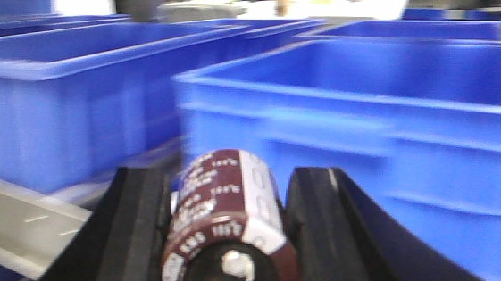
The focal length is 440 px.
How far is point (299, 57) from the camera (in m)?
0.688
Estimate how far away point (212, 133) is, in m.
0.425
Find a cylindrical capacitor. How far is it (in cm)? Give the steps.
Location: (230, 258)
Edge pixels: (171, 228), (282, 228)
Size in pixels = 282 − 171 = 111 px
True size ≈ 2.4 cm
Distance = focal length × true size ÷ size in pixels = 440 × 2.4 ÷ 111 = 9.5 cm
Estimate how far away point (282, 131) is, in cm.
37.0
